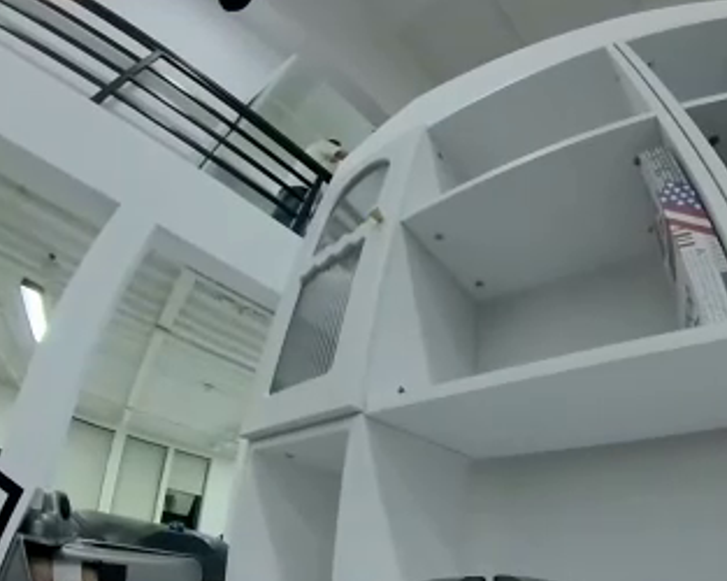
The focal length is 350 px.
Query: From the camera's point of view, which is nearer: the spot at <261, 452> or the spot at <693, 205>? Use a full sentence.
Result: Comparing how far the spot at <261, 452> and the spot at <693, 205> are from the camera, the nearer is the spot at <693, 205>.
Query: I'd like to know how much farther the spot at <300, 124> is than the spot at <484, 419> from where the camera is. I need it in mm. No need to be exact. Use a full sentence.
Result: From the camera, the spot at <300, 124> is more distant than the spot at <484, 419> by 3132 millimetres.
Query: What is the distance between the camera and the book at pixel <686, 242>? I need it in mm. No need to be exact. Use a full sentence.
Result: From the lens, the book at pixel <686, 242> is about 228 millimetres away.
